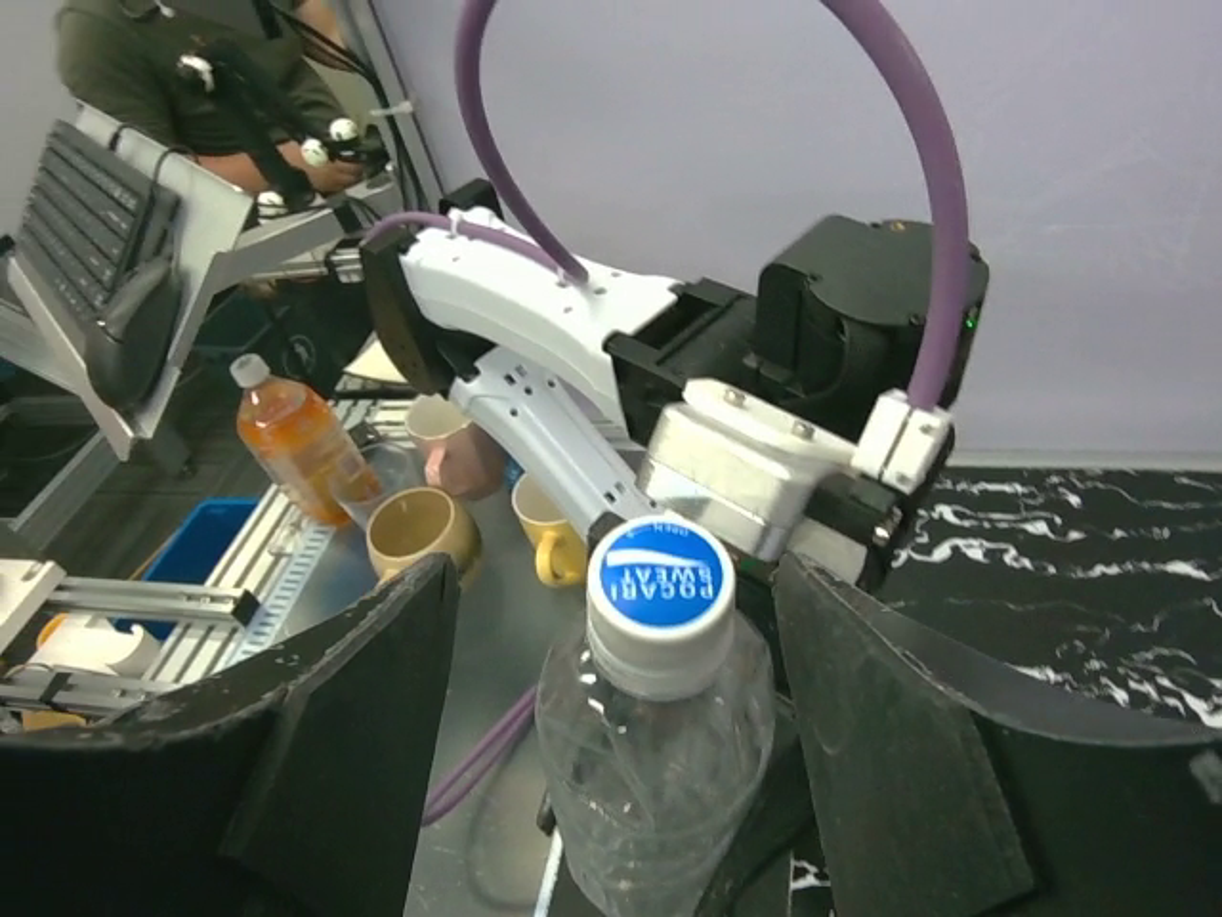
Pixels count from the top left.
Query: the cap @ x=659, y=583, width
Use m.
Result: 0.026m
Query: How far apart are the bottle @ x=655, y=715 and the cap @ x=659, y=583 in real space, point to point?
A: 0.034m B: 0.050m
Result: A
